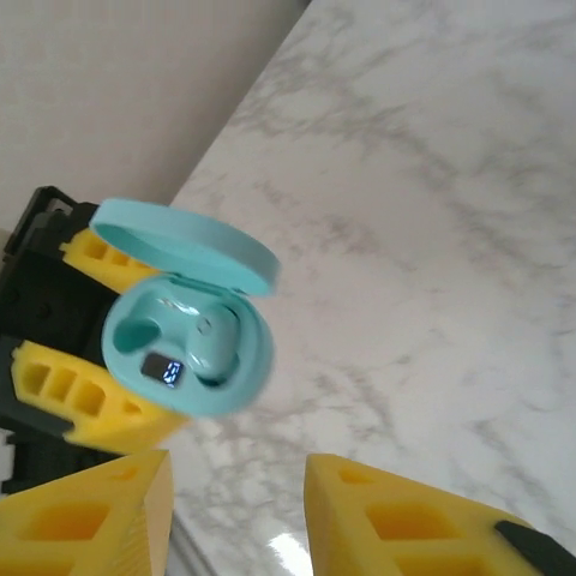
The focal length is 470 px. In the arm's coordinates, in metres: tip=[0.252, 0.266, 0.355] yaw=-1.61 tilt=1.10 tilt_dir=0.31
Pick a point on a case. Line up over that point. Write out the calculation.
Case: at (187, 348)
Where the gripper would land: (511, 536)
Gap right in the image ≈ -0.031 m
Gap up in the image ≈ 0.039 m
Image right, in the arm's axes = (cos(yaw), sin(yaw)) = (cos(-1.61), sin(-1.61)) = (-0.039, -0.999)
Image up, in the arm's axes = (-sin(yaw), cos(yaw)) = (0.999, -0.039)
Move = gap right · image right + gap up · image up = -0.031 · (-0.039, -0.999) + 0.039 · (0.999, -0.039) = (0.040, 0.029) m
New position = tip + move = (0.252, 0.266) + (0.040, 0.029) = (0.292, 0.295) m
Length of the move = √(0.040² + 0.029²) = 0.049 m
Lined up already (within 0.02 m)? 0.049 ≥ 0.02, so no
